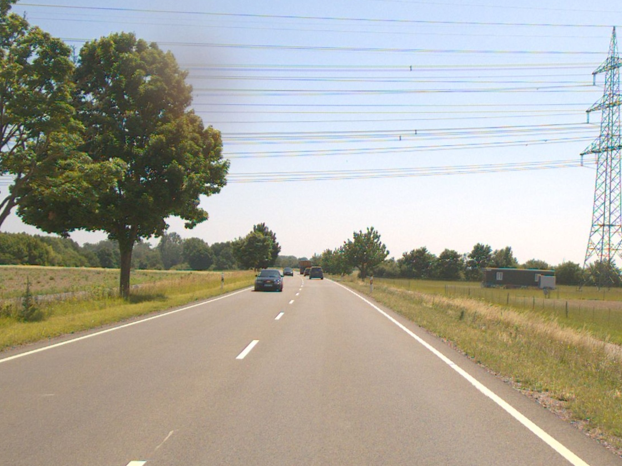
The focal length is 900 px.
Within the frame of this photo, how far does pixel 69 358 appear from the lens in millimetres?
14738

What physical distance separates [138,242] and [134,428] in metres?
32.6

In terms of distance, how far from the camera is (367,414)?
941 cm

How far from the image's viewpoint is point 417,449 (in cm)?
753

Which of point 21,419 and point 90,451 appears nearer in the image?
point 90,451

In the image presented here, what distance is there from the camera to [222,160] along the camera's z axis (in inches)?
1560

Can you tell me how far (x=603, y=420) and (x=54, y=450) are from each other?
554cm

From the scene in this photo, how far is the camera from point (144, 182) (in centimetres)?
3903

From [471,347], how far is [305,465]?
11406mm

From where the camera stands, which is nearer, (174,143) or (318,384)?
(318,384)

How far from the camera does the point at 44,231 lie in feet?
138

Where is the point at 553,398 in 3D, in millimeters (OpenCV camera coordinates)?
(3021, 1963, 10972)

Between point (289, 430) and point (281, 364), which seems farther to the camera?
point (281, 364)

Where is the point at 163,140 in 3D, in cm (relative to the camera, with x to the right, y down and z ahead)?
(-605, -364, 3748)

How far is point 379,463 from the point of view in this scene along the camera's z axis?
6.99m

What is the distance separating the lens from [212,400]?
1021 cm

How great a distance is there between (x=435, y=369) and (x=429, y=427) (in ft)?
17.0

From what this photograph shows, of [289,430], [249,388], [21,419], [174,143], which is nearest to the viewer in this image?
[289,430]

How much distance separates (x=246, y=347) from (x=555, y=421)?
8798 mm

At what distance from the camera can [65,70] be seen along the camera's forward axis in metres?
23.1

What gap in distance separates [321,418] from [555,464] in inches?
110

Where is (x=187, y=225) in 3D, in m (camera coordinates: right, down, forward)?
(-5.74, -0.33, 42.45)

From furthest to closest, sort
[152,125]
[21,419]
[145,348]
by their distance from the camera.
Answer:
1. [152,125]
2. [145,348]
3. [21,419]
